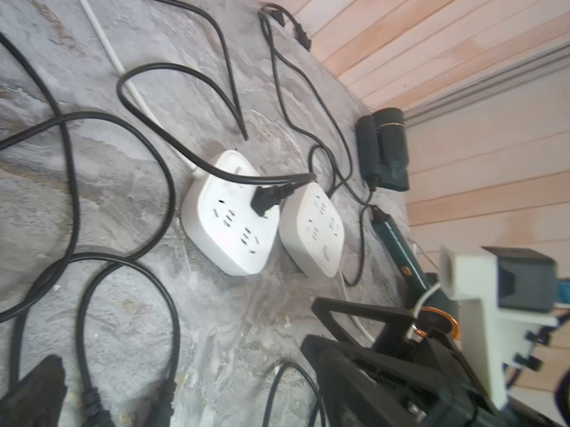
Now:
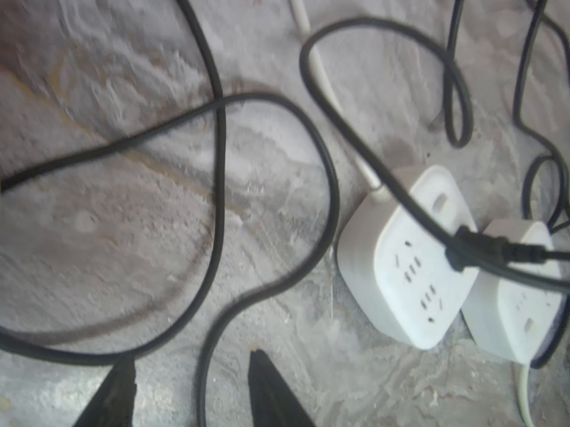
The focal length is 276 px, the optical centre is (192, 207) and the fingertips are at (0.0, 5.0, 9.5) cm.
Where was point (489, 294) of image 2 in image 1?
[292, 231]
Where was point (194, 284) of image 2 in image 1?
[61, 257]
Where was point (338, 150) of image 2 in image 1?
[167, 150]
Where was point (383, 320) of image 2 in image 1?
[222, 260]
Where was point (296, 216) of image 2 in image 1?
[144, 198]
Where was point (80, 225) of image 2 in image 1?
out of view
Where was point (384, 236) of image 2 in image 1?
[202, 197]
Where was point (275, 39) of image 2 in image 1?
[101, 78]
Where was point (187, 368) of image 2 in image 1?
[68, 329]
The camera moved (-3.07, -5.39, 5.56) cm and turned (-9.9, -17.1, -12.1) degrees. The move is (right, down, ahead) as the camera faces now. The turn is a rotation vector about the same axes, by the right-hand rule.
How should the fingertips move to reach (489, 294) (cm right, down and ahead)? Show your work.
Match in image 1: (292, 231)
Lens distortion: small
Corrected for the turn = (292, 231) rotated by (9.9, 17.1, 12.1) degrees = (395, 217)
Shift in x = 395 − 489 = -94 px
Pixels from centre = 395 − 192 = 203 px
Depth = (focal length × move right − pixels from centre × move ahead) / shift = (276 × (-3.07) − 203 × 5.56) / (-94) = (-847.32 − 1128.68) / (-94) = -1976 / (-94) = 21.0 cm
Right of the camera ≈ 22.7 cm
Down from the camera ≈ 6.2 cm
Offset = (right, down, depth) − fingertips = (22.7, 6.2, 21.0) − (0.0, 5.0, 9.5) = (22.7, 1.2, 11.5) cm
Between the fingers? no
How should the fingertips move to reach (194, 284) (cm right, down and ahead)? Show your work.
Match in image 1: (61, 257)
Lens distortion: small
Corrected for the turn = (61, 257) rotated by (9.9, 17.1, 12.1) degrees = (150, 189)
Shift in y = 189 − 284 = -95 px
Pixels from centre = 189 − 207 = -18 px
Depth = (focal length × move down − pixels from centre × move ahead) / shift = (276 × (-5.39) − (-18) × 5.56) / (-95) = (-1487.64 − (-100.08)) / (-95) = -1387.56 / (-95) = 14.6 cm
Right of the camera ≈ 0.1 cm
Down from the camera ≈ 3.8 cm
Offset = (right, down, depth) − fingertips = (0.1, 3.8, 14.6) − (0.0, 5.0, 9.5) = (0.1, -1.2, 5.1) cm
Between the fingers? no
